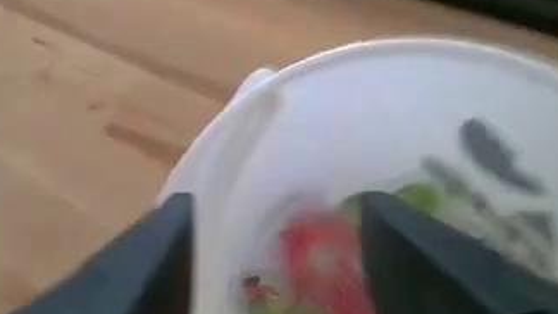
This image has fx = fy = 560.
Question: Would a 6 cm advance of the TCP along its approach vector fall short of the white bucket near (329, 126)?
Answer: yes

Question: Side offset from my fingertips to the white bucket? Measure in centimetres.
Answer: 2 to the right

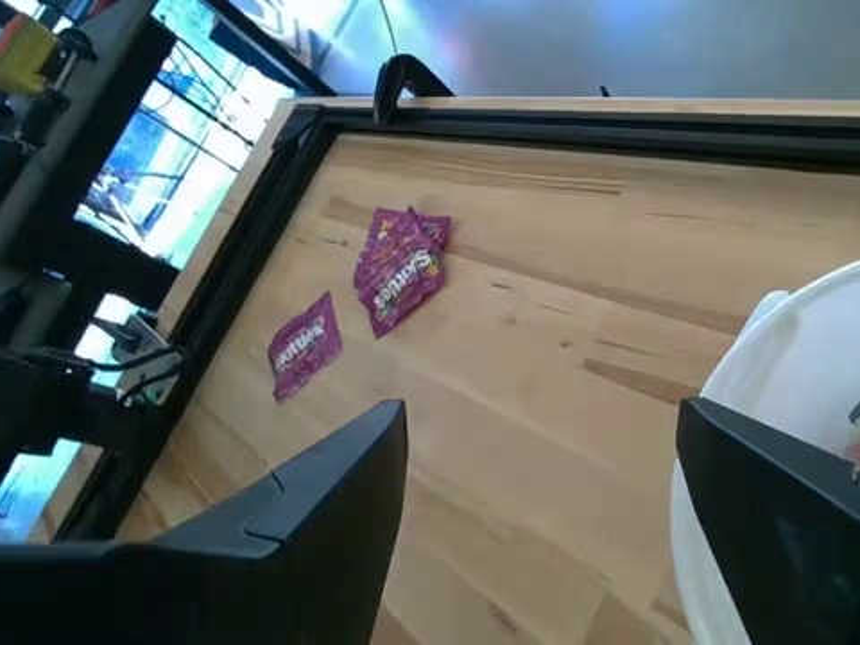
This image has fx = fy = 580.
Question: Would a 20 cm advance of the TCP along its approach vector fall short of the purple-magenta candy packet near (305, 343)?
Answer: yes

Question: Side offset from my fingertips to the purple-magenta candy packet near (305, 343)? Measure in centimetres.
Answer: 18 to the left

